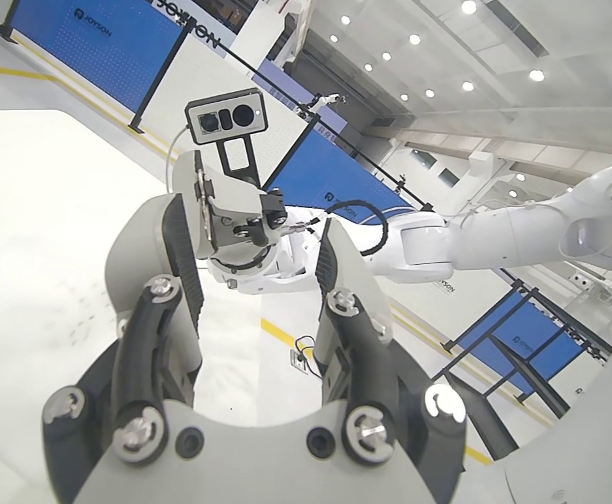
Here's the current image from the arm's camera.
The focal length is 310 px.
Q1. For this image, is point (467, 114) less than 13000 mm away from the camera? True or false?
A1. True.

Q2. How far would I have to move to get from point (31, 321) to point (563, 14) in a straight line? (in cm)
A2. 499.9

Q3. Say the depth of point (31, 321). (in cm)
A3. 26.0

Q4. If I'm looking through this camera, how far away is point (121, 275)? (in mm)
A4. 91

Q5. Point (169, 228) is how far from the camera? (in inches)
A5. 3.9

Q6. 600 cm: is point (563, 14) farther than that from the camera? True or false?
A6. False.

